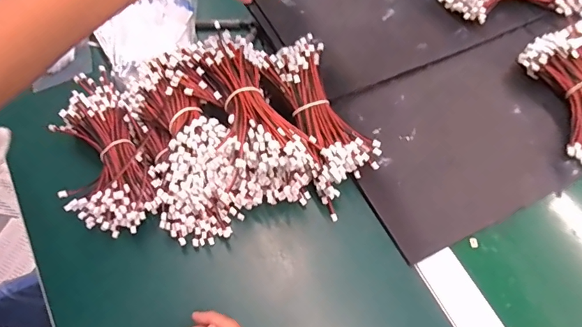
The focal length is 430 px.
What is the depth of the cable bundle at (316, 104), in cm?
46.1
